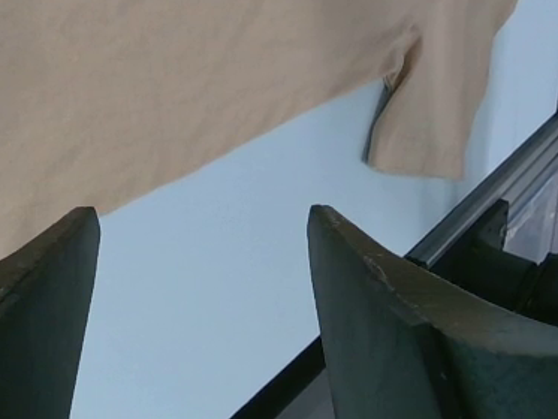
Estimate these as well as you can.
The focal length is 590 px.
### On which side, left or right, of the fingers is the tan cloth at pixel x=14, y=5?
Left

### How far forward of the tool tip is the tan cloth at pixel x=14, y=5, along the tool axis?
10.1 cm

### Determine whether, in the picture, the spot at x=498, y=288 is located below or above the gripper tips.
Below

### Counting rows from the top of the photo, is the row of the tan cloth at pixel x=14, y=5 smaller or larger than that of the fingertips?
Smaller

